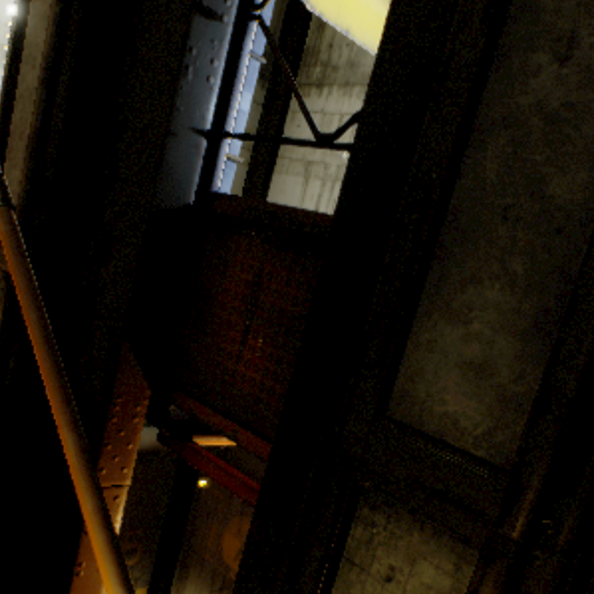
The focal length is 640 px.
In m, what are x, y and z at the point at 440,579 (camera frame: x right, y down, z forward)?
(0.37, 0.74, 1.55)

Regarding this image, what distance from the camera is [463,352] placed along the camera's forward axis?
1625 millimetres

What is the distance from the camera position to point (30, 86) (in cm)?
373

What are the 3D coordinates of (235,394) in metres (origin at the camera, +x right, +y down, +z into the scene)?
(-0.31, 0.52, 3.20)

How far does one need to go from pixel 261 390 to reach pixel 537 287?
1.79 meters

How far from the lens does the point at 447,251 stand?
1.71 meters

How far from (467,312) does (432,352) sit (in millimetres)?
143

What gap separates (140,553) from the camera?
1264 centimetres

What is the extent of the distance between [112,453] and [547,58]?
2.85m

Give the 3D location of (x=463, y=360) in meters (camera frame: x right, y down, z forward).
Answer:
(0.43, 0.17, 1.62)

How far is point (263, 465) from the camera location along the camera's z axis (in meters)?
10.4

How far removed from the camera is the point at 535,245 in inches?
60.8

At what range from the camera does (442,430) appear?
5.34 ft

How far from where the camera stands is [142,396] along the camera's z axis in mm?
3519

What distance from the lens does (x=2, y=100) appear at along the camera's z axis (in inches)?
151
